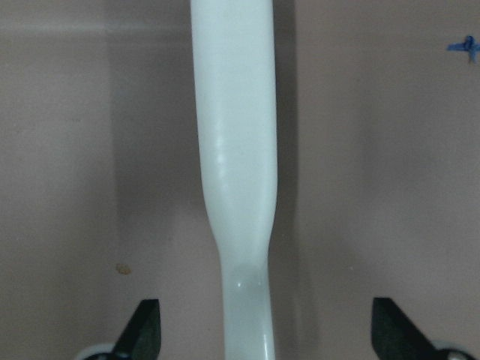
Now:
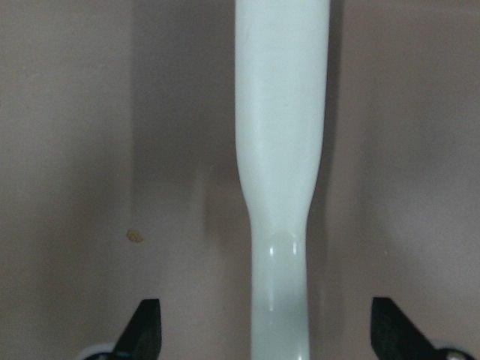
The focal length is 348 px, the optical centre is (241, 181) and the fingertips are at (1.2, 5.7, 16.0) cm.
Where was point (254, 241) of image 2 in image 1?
[223, 272]
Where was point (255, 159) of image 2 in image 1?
[219, 201]
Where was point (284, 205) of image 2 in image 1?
[247, 239]
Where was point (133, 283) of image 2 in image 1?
[125, 310]
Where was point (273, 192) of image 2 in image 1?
[237, 228]
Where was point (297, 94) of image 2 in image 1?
[251, 144]
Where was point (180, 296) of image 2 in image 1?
[168, 321]
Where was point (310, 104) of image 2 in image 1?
[264, 151]
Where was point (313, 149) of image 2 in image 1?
[269, 189]
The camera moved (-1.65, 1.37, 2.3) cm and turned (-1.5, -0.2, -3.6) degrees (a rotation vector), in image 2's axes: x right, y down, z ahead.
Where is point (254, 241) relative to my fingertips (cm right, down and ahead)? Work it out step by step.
In image 1: (223, 272)
Lens distortion: small
Without the rotation = (223, 272) rotated by (1.5, 0.2, 3.6) degrees = (219, 261)
Shift in x = 219 − 254 = -35 px
Pixels from centre = 219 − 241 = -22 px
Depth = (focal length × move right − pixels from centre × move ahead) ÷ shift = (348 × (-1.65) − (-22) × 2.3) ÷ (-35) = (-574.2 − (-50.6)) ÷ (-35) = -523.6 ÷ (-35) = 15.0 cm
Right of the camera = (x − centre x) × depth ÷ focal length = (254 − 241) × 15.0 ÷ 348 = 0.6 cm
Down from the camera = (y − centre y) × depth ÷ focal length = (241 − 181) × 15.0 ÷ 348 = 2.6 cm
From the fingertips = (right, down, depth) − fingertips = (0.6, 2.6, 15.0) − (1.2, 5.7, 16.0) = (-0.6, -3.1, -1.0) cm
If I closed now, would that point be between the fingertips? no
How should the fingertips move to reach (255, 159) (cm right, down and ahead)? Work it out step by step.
In image 1: (219, 201)
Lens distortion: small
Without the rotation = (219, 201) rotated by (1.5, 0.2, 3.6) degrees = (219, 190)
Shift in x = 219 − 255 = -36 px
Pixels from centre = 219 − 241 = -22 px
Depth = (focal length × move right − pixels from centre × move ahead) ÷ shift = (348 × (-1.65) − (-22) × 2.3) ÷ (-36) = (-574.2 − (-50.6)) ÷ (-36) = -523.6 ÷ (-36) = 14.5 cm
Right of the camera = (x − centre x) × depth ÷ focal length = (255 − 241) × 14.5 ÷ 348 = 0.6 cm
Down from the camera = (y − centre y) × depth ÷ focal length = (159 − 181) × 14.5 ÷ 348 = -0.9 cm
From the fingertips = (right, down, depth) − fingertips = (0.6, -0.9, 14.5) − (1.2, 5.7, 16.0) = (-0.6, -6.6, -1.5) cm
If I closed now, would that point be between the fingertips? no
